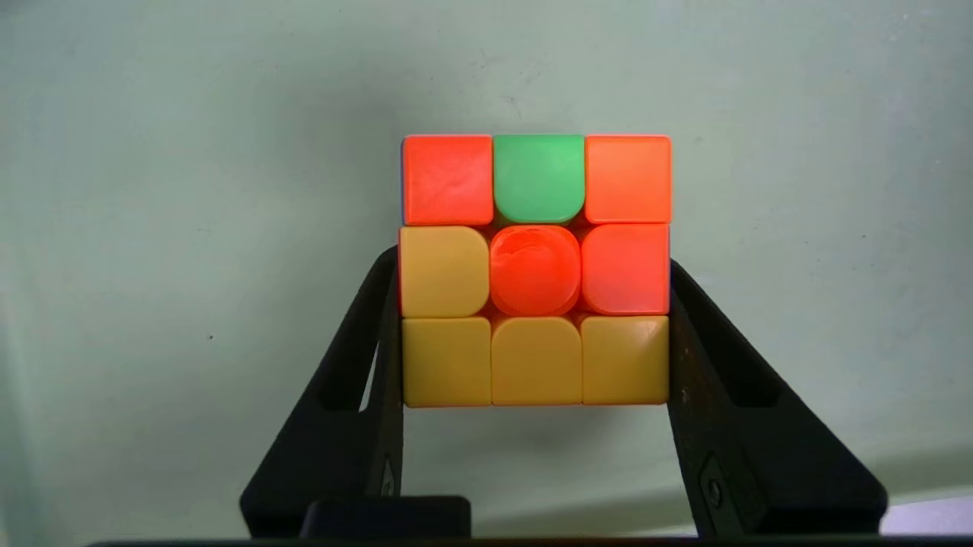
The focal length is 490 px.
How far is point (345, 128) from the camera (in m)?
0.17
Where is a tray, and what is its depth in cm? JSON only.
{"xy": [189, 229], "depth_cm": 17.6}
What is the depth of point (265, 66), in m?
0.17
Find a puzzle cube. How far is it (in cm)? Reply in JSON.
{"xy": [536, 270], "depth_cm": 11.1}
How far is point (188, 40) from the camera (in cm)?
17.5
